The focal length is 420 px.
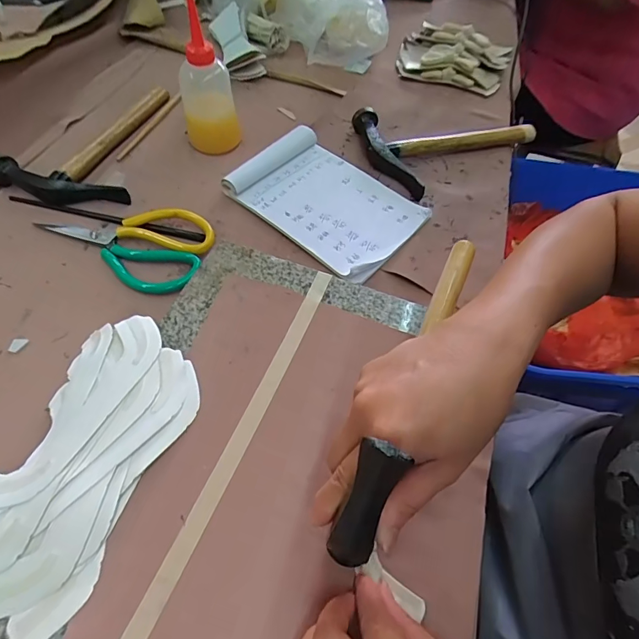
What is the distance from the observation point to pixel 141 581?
269 mm

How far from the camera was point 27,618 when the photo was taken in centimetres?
25.6

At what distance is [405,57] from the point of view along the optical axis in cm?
65.9

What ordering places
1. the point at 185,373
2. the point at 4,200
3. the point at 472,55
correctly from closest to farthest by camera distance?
1. the point at 185,373
2. the point at 4,200
3. the point at 472,55

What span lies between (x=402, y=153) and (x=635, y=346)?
62.2cm

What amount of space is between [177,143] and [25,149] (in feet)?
0.566

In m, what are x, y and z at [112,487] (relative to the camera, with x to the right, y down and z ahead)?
(-0.141, 0.114, 0.286)

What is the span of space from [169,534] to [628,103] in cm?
121.5

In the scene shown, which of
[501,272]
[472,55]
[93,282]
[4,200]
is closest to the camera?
[501,272]

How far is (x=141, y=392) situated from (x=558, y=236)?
0.330 m

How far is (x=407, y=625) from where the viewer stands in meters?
0.246

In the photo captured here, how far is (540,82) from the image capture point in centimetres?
87.2

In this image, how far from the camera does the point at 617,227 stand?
29.8 cm

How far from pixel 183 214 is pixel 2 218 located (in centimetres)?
19.9

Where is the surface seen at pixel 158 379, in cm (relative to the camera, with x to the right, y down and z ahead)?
(-12.5, 4.7, 32.6)

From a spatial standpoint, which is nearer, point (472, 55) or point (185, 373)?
point (185, 373)

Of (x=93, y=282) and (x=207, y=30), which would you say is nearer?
(x=93, y=282)

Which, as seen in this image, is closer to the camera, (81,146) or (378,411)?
(378,411)

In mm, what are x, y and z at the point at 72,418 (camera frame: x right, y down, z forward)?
(-178, 71, 303)

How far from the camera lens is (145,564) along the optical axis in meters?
0.274

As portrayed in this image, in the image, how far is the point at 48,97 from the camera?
540mm

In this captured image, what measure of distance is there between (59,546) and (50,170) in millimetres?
397

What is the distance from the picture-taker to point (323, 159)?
1.722ft
